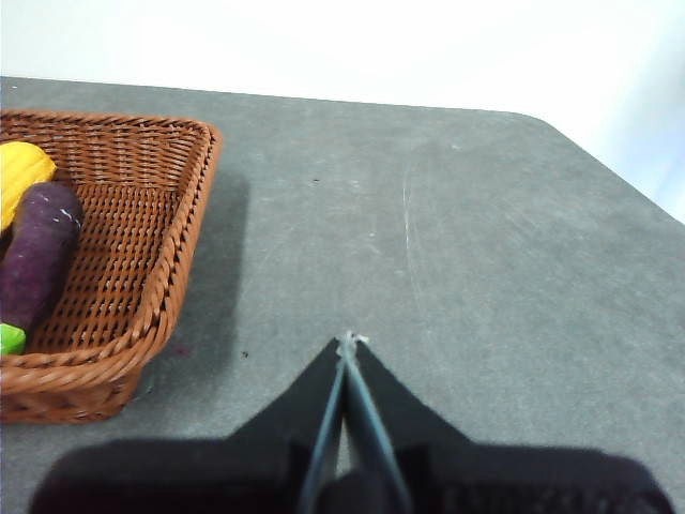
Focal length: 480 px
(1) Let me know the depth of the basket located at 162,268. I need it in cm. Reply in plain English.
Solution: The camera sees the basket located at 162,268 at a depth of 23.9 cm.
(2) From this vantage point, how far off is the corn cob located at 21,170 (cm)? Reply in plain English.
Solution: The corn cob located at 21,170 is at a depth of 33.7 cm.
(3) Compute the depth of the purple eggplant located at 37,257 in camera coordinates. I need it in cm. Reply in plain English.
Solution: In this image, the depth of the purple eggplant located at 37,257 is roughly 26.1 cm.
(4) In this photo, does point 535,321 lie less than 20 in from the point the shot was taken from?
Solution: yes
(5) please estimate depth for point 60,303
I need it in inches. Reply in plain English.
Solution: In camera coordinates, point 60,303 has a depth of 11.6 in.
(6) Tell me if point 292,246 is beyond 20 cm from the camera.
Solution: yes
